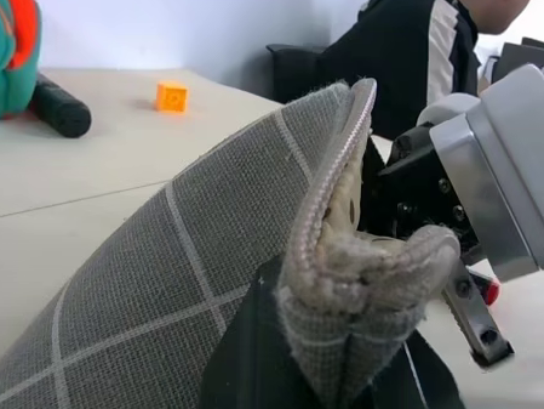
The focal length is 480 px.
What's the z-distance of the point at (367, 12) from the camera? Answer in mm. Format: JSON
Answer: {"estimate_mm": 1084}
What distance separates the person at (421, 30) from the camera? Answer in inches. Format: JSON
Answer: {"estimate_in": 38.6}
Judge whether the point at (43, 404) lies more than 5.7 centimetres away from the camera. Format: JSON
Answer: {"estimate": true}
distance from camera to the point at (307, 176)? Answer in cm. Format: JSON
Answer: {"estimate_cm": 11.0}
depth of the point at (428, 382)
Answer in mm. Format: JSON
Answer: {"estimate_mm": 60}
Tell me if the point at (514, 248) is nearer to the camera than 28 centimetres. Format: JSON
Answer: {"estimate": true}
